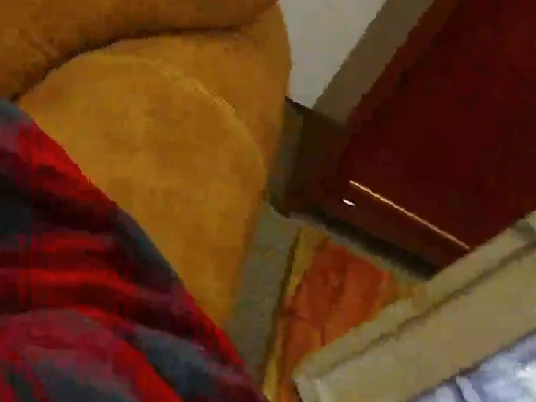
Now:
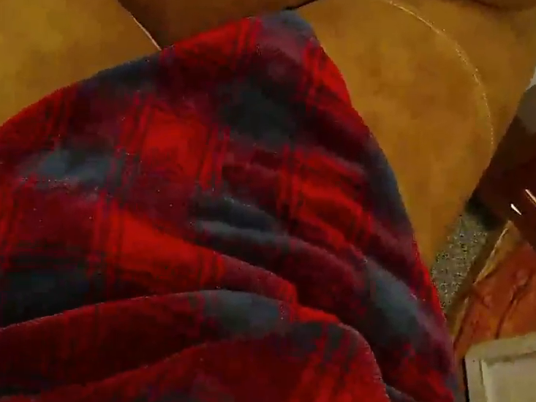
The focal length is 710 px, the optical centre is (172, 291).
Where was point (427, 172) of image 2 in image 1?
[200, 212]
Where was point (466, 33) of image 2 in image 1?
[199, 64]
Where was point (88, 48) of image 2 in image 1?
out of view
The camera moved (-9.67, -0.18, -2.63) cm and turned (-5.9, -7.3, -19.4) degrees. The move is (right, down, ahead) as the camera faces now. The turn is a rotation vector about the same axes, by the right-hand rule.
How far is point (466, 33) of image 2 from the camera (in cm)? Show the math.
In image 1: (199, 64)
Lens distortion: too large to triangulate
Estimated depth ≈ 68.3 cm
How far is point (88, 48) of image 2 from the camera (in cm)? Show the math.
In image 1: out of view, so can't triangulate
Estimated depth ≈ 67.5 cm
